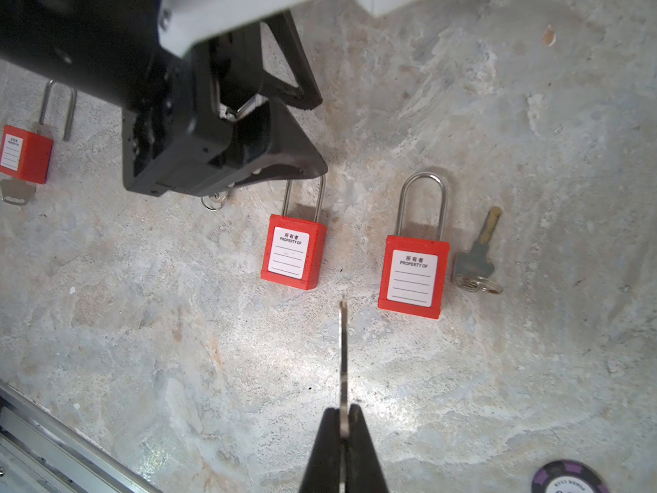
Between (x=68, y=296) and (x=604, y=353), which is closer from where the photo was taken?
(x=604, y=353)

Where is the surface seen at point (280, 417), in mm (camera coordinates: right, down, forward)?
(-38, 129, 216)

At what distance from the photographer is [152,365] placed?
10.07 inches

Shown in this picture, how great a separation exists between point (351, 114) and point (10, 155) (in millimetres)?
343

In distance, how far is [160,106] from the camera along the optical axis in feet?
0.337

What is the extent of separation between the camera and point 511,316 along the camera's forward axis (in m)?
0.172

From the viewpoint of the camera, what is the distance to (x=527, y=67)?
17.7cm

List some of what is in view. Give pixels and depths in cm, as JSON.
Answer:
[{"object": "key", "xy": [474, 256], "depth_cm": 17.7}, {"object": "purple poker chip", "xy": [570, 478], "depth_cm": 15.5}, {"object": "red padlock", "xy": [414, 277], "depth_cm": 17.1}]

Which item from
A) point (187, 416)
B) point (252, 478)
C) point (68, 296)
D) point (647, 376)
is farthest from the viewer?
point (68, 296)

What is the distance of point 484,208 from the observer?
18.0 centimetres

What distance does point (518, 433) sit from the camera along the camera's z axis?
0.167 m

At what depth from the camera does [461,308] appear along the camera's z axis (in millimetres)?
181

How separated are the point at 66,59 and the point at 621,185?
0.258 metres

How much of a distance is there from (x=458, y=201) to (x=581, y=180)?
0.069m

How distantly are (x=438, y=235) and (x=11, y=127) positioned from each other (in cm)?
46.2

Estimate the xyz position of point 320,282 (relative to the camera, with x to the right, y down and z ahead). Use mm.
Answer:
(-6, 27, 211)

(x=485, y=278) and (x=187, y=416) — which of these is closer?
(x=485, y=278)

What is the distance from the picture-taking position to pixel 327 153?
21.4 cm
